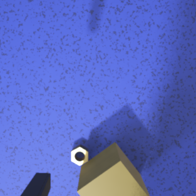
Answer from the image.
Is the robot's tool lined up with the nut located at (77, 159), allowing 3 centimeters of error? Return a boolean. False
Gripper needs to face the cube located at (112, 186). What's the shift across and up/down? Left 0.2 centimeters / down 4.3 centimeters
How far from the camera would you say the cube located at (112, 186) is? 18.4 centimeters
